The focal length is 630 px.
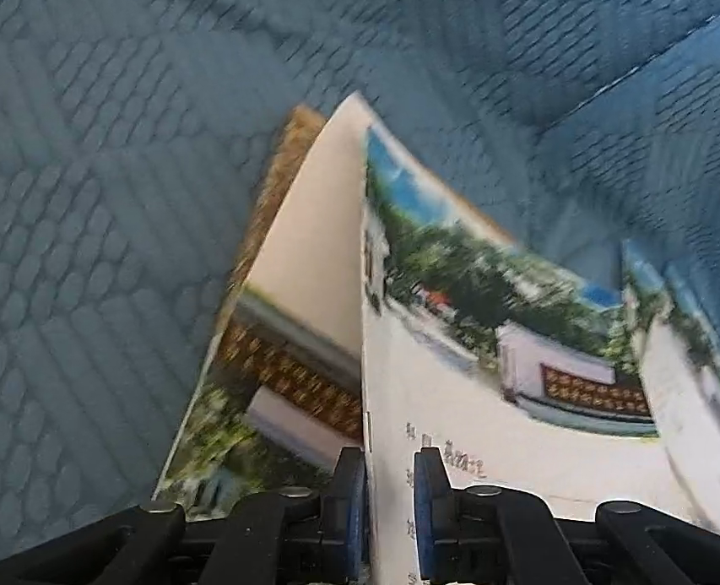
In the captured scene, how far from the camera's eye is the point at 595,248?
0.45 metres

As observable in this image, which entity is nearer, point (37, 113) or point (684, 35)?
point (37, 113)

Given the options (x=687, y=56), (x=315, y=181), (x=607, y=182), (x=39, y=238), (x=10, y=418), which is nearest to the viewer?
(x=10, y=418)

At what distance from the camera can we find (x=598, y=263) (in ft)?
1.47

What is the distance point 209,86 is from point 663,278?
0.42 meters

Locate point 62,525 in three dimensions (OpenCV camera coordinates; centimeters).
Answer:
(-9.8, 7.5, 17.9)

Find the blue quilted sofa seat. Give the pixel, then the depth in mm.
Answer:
(45, 183), 215 mm

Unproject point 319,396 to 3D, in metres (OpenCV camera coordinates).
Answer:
(-0.014, 0.034, 0.207)

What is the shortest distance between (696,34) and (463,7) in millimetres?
159

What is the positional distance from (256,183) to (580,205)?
27.7 cm

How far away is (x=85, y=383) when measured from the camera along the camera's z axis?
20.2 cm

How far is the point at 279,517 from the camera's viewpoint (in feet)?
0.30

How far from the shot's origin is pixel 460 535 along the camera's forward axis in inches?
3.84

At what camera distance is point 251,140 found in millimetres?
287

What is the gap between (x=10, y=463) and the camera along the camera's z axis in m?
0.18

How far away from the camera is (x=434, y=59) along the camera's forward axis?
0.41m

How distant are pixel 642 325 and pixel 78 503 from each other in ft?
1.37

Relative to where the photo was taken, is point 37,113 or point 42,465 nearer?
point 42,465
